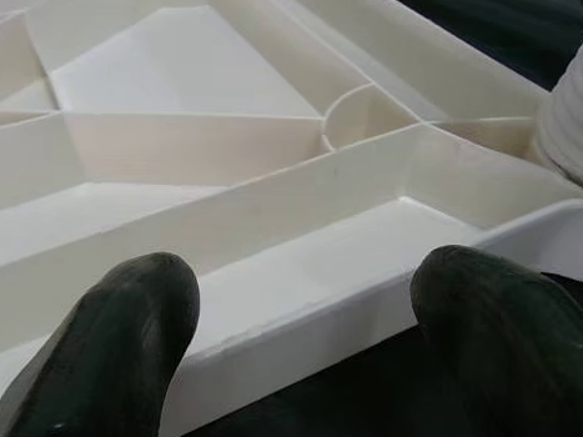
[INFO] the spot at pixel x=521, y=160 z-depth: 158 millimetres
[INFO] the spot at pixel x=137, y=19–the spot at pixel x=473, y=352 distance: 267 millimetres
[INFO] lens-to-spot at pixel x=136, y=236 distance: 135 millimetres
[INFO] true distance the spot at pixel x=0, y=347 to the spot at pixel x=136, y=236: 49 millimetres
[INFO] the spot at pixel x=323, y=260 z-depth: 168 millimetres
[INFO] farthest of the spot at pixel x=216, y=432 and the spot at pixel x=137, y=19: the spot at pixel x=137, y=19
